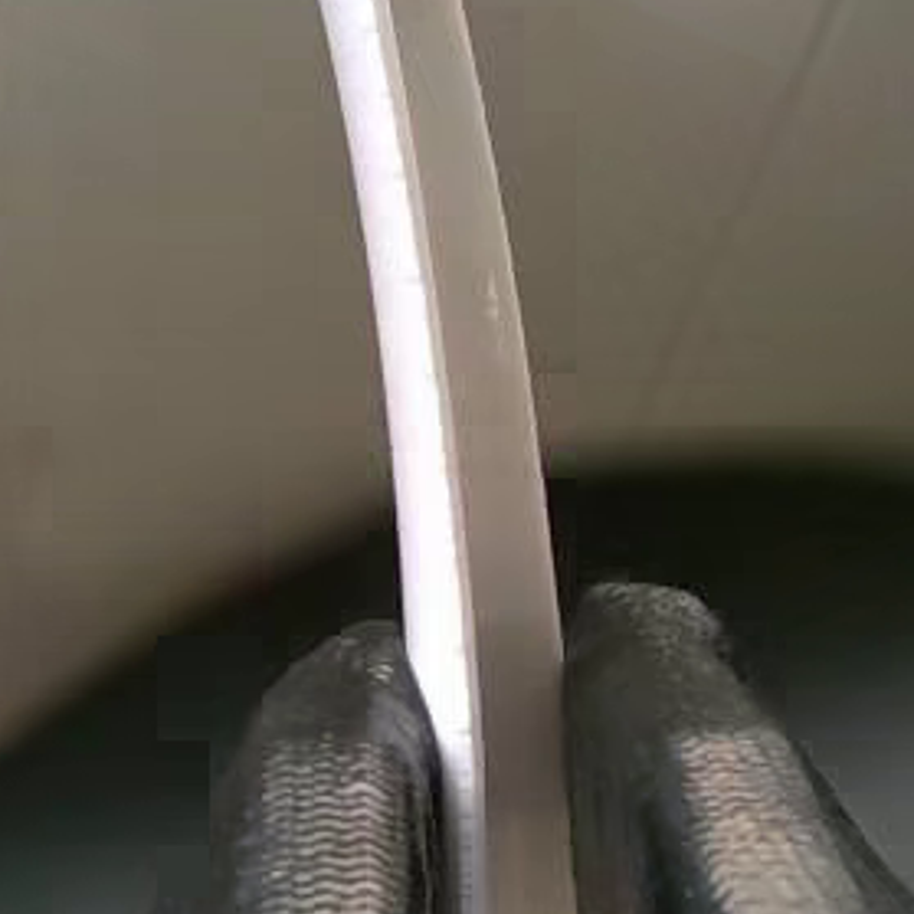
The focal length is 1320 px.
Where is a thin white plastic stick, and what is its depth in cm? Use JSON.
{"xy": [473, 519], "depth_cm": 9.0}
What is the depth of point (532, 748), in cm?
8.8
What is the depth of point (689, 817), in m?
0.066
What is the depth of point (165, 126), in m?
0.254
